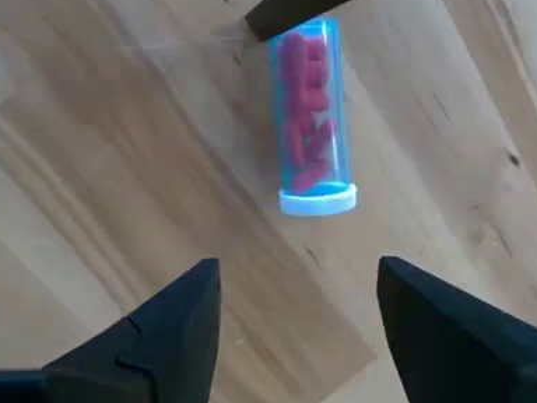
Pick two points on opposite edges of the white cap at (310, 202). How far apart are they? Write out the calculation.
Real span ≈ 2.6 cm
Edge pixels: (280, 205), (355, 198)
Span in the image = √((355 - 280)² + (205 - 198)²) = 75 px
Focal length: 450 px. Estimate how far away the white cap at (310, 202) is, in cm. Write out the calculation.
Distance = focal length × real span / span in the image = 450 × 2.6 / 75 = 15.6 cm
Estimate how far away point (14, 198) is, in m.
0.146
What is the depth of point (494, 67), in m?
0.176
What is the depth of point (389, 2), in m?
0.161
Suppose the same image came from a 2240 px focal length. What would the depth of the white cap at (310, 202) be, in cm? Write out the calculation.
Distance = focal length × real span / span in the image = 2240 × 2.6 / 75 = 77.7 cm
